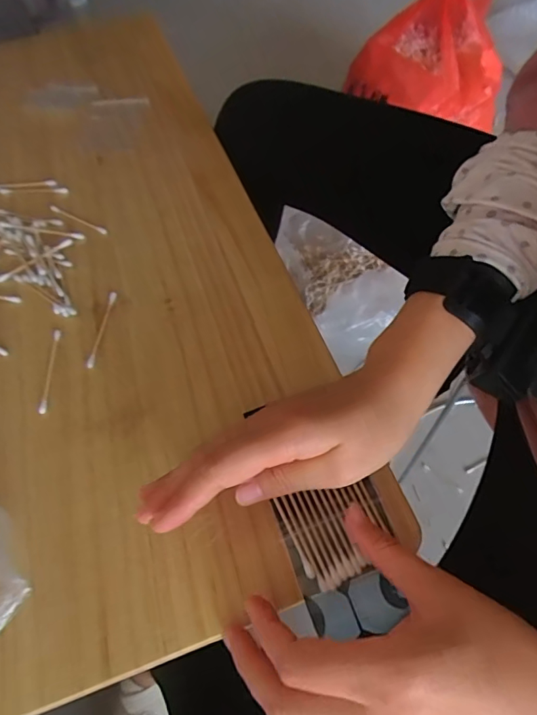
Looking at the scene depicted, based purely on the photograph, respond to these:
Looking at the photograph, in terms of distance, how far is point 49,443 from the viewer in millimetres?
319

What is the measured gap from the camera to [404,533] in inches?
10.78

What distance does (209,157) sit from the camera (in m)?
0.490

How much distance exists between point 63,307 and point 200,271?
11.4 centimetres

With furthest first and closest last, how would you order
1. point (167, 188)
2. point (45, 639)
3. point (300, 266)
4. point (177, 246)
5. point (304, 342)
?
1. point (300, 266)
2. point (167, 188)
3. point (177, 246)
4. point (304, 342)
5. point (45, 639)

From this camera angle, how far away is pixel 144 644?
254 millimetres

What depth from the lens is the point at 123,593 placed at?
0.268 metres

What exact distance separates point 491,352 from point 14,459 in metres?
0.315

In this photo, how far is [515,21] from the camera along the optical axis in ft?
5.351

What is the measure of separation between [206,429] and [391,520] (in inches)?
5.18

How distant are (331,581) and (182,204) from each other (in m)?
0.351

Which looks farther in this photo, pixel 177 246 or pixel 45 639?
pixel 177 246

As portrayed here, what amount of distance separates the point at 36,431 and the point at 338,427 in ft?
0.707

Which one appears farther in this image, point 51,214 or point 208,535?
point 51,214

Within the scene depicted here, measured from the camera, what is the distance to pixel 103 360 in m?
0.354

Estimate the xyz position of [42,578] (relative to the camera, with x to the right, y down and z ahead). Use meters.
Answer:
(-0.131, 0.129, 0.272)

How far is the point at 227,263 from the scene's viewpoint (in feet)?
1.321

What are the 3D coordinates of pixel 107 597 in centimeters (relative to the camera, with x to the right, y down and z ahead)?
(-9.2, 13.7, 26.7)

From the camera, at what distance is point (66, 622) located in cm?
26.1

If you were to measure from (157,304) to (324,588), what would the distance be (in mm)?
240

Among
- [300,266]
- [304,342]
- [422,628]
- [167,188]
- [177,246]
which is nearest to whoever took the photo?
[422,628]

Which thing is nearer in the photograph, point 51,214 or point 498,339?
point 498,339

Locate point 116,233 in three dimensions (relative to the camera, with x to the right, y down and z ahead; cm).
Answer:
(-13.8, -11.3, 42.7)
